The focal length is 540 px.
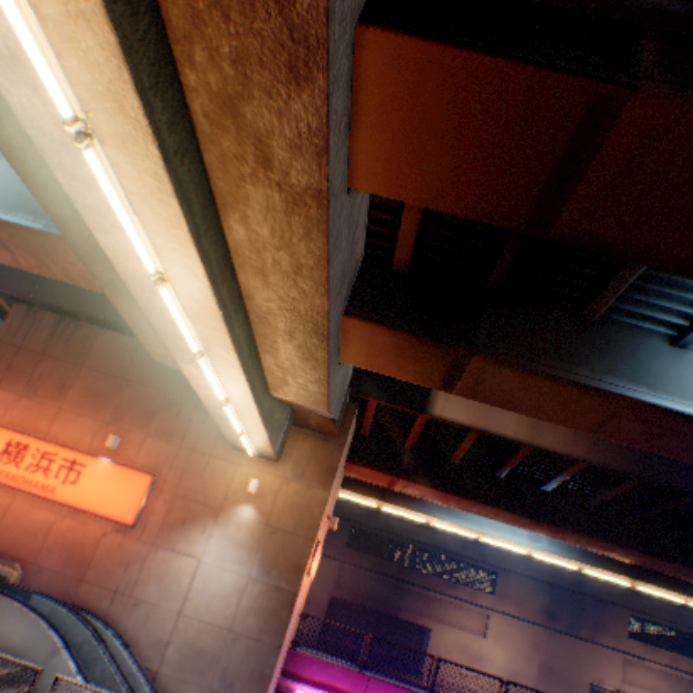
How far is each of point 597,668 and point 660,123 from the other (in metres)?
41.9

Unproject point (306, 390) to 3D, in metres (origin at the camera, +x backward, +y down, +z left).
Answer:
(-11.66, 1.00, 0.90)

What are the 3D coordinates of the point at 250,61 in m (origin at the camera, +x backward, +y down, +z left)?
(-4.78, -2.37, 0.82)

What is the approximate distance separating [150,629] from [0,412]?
27.5ft

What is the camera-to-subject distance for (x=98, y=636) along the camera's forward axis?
12.1 meters

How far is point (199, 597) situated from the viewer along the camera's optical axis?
1468cm

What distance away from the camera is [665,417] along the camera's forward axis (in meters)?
9.76

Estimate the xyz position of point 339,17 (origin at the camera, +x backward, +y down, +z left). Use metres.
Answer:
(-4.53, -2.57, 0.06)

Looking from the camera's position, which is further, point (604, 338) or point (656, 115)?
point (604, 338)

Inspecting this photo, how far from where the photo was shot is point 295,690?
1702 centimetres

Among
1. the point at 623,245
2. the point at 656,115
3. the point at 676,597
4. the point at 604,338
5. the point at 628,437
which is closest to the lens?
the point at 656,115

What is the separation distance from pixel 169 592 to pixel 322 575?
83.0 ft

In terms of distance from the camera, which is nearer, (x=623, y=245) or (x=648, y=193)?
(x=648, y=193)

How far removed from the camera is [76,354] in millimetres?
17810

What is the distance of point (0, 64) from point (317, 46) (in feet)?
8.96

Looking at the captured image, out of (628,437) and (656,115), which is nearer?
(656,115)

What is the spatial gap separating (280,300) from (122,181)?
312cm

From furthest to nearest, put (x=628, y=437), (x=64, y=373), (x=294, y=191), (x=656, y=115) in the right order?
(x=64, y=373) > (x=628, y=437) > (x=294, y=191) > (x=656, y=115)

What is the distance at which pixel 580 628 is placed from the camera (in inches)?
1451

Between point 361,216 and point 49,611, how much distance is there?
11645 millimetres

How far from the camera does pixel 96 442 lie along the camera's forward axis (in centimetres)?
1653

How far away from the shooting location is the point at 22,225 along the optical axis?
10.7 meters

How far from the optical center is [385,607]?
37.0 m
